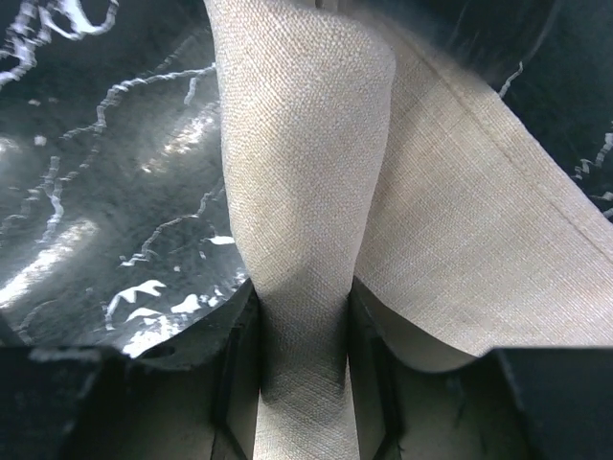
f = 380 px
In this image, the depth of the surface at 252,122 is roughly 10.2 cm.
Out of the surface at 151,287 and the surface at 580,166, closest to the camera is the surface at 580,166.
The distance from the camera to the surface at 17,213 is 16.9 cm.
The actual distance between the surface at 388,347 and the surface at 151,287 is close to 12.6 cm.
